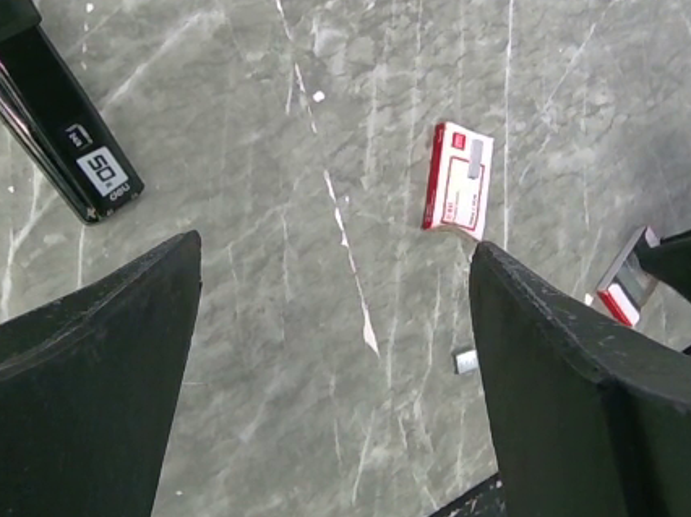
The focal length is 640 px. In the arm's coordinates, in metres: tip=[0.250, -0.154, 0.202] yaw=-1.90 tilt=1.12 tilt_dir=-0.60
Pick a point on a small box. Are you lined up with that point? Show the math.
Small box: at (461, 166)
Spot straight below the gripper: (162, 265)
Offset right in the image: about 0.174 m
Offset up in the image: about 0.065 m
Image right, in the arm's axes = (cos(yaw), sin(yaw)) = (cos(-1.90), sin(-1.90)) = (-0.323, -0.946)
Image up, in the arm's axes = (-sin(yaw), cos(yaw)) = (0.946, -0.323)
Move = offset right * image right + offset up * image up = 0.174 * (-0.323, -0.946) + 0.065 * (0.946, -0.323) = (0.005, -0.186) m
Target = tip + move = (0.250, -0.154) + (0.005, -0.186) = (0.255, -0.340) m
Length of the move = sqrt(0.005^2 + (-0.186)^2) = 0.186 m
Lined up (within 0.02 m)? 0.186 >= 0.02, so no
